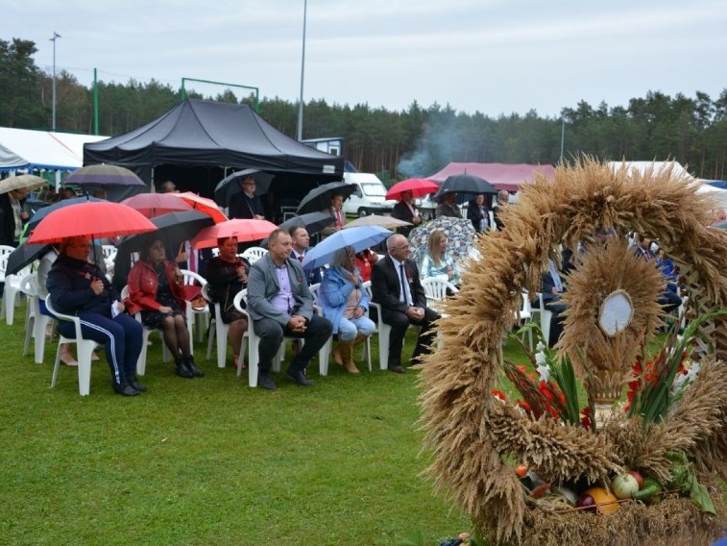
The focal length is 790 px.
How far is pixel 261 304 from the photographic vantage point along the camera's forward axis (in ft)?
23.7

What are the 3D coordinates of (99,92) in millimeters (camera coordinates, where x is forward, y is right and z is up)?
(34488, -11491, 7838)

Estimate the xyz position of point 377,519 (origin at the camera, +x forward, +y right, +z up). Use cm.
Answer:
(438, 8, -137)

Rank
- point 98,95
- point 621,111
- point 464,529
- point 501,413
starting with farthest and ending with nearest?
1. point 621,111
2. point 98,95
3. point 464,529
4. point 501,413

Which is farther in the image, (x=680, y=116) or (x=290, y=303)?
(x=680, y=116)

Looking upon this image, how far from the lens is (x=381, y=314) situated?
27.0 ft

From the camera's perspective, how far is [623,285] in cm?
364

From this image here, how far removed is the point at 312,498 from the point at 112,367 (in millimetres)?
2866

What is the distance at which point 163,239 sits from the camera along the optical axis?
7.87 meters

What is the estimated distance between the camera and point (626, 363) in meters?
3.66

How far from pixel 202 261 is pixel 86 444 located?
5286 millimetres

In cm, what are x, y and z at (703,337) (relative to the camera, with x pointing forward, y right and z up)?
(369, 161, -31)

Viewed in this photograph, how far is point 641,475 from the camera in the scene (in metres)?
3.41

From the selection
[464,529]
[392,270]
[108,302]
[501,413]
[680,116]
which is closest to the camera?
[501,413]

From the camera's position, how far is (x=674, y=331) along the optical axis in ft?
12.2

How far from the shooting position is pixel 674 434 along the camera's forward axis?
347 centimetres

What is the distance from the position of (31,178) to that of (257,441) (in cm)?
769

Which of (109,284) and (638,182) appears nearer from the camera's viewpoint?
(638,182)

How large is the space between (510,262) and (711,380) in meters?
1.20

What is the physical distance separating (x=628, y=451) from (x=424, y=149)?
189ft

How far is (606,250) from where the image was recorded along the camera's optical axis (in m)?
3.59

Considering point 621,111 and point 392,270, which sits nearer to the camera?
point 392,270

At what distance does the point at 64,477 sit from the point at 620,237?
12.0 ft
